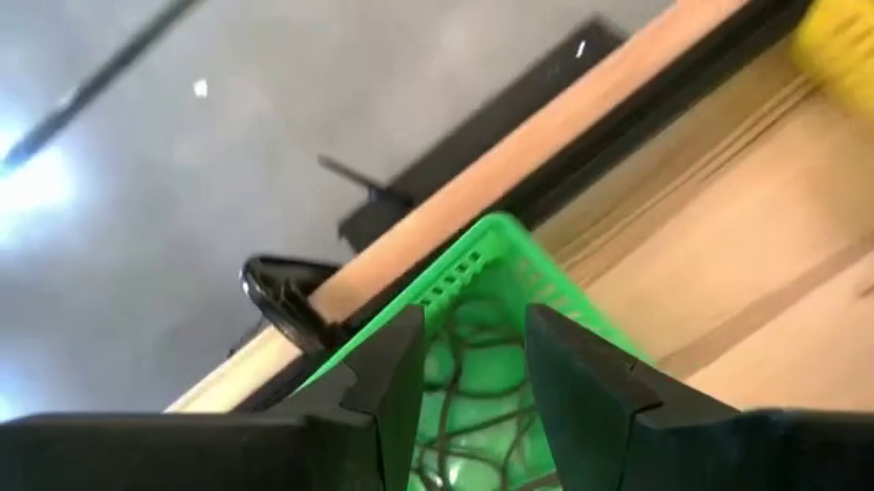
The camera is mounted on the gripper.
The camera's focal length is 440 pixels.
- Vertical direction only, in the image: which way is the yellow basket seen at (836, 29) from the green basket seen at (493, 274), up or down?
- Up.
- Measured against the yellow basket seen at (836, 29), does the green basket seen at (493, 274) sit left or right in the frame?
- Left.
